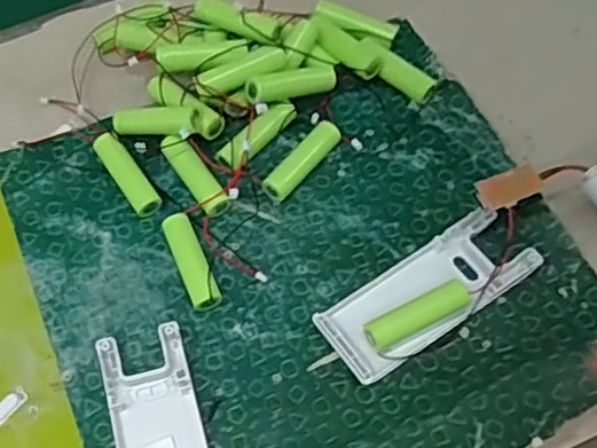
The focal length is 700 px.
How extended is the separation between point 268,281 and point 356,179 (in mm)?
74

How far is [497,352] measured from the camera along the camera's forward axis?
331 mm

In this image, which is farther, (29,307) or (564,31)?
(564,31)

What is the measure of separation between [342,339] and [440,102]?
14.9 cm

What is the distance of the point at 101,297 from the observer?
0.329 metres

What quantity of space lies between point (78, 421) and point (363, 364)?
0.130m

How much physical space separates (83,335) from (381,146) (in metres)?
0.184

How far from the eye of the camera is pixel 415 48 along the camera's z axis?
16.39 inches

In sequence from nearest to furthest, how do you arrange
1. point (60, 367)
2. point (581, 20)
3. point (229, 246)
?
point (60, 367), point (229, 246), point (581, 20)

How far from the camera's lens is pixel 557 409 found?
12.51 inches

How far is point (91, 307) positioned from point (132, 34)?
0.153 m

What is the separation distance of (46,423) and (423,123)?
0.809 feet

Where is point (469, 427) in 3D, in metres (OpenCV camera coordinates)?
(0.073, 0.089, 0.312)

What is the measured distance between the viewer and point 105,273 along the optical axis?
33.5cm

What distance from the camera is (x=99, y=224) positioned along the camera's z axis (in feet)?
1.140

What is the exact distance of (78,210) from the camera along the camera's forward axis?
350 mm

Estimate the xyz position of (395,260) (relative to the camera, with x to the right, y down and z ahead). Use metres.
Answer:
(0.046, 0.018, 0.351)

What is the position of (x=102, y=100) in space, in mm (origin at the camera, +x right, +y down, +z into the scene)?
(-110, -70, 384)

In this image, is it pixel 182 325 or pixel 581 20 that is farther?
pixel 581 20

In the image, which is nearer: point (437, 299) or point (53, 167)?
point (437, 299)

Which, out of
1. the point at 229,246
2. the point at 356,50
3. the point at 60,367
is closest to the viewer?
the point at 60,367

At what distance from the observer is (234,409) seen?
309mm

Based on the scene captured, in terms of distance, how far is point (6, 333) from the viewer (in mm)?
315
